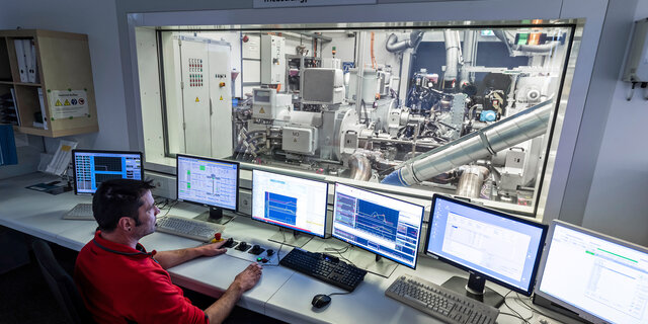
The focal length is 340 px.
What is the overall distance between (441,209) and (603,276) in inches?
22.6

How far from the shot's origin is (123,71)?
96.0 inches

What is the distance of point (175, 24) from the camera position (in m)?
2.17

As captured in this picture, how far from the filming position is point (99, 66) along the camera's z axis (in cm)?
251

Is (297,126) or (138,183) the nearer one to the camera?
(138,183)

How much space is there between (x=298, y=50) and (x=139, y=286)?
6265 millimetres

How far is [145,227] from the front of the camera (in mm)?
1336

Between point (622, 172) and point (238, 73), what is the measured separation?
5415 millimetres

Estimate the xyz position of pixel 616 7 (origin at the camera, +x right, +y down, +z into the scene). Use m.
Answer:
(1.12, -0.59, 1.33)

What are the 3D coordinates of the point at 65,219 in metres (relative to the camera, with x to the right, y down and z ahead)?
(-1.54, 0.34, 2.05)

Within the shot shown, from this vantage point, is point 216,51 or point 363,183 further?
point 216,51

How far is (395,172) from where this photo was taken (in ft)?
9.64

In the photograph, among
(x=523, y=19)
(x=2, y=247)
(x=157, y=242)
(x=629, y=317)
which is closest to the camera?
(x=629, y=317)

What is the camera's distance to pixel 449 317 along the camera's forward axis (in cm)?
132

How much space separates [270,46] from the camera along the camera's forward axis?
209 inches

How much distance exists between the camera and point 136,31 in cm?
231

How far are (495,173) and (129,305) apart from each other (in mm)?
3096

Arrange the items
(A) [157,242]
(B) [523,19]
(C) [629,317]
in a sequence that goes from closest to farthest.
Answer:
(C) [629,317], (B) [523,19], (A) [157,242]

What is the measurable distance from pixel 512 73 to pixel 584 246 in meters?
3.08

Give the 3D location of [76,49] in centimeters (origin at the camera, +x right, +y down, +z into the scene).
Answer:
(-175, -80, 244)

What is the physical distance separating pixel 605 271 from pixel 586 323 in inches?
13.6

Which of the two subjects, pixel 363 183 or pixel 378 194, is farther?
pixel 363 183

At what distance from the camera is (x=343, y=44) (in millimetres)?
8195
